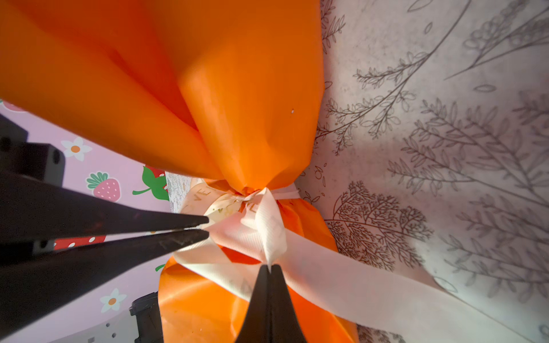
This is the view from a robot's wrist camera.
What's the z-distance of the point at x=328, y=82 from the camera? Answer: 12.8 cm, roughly.
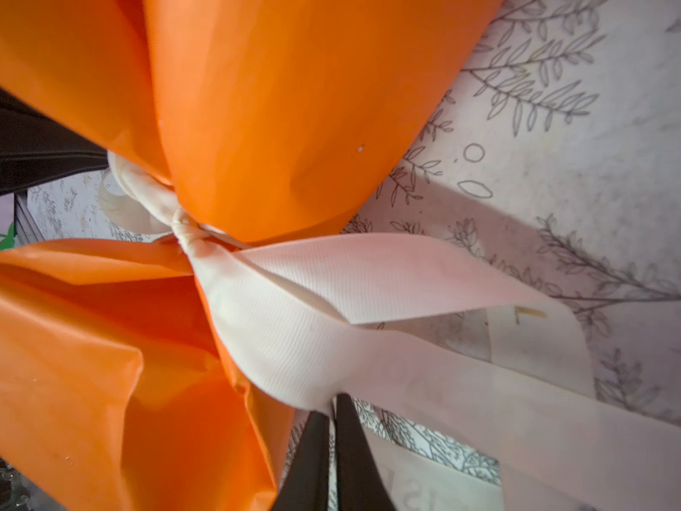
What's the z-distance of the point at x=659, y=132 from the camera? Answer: 7.5 cm, roughly.
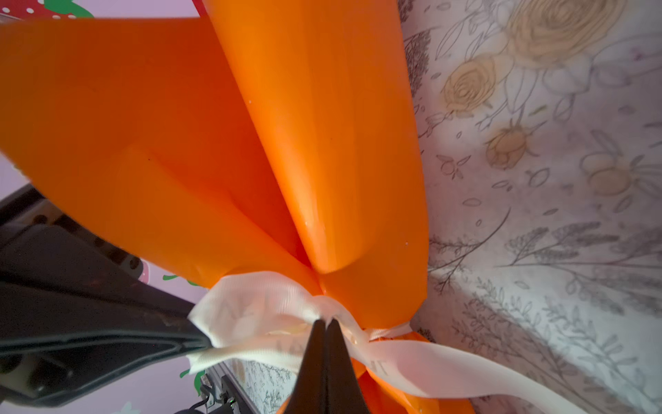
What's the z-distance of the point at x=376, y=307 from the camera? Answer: 12.1 cm, roughly.
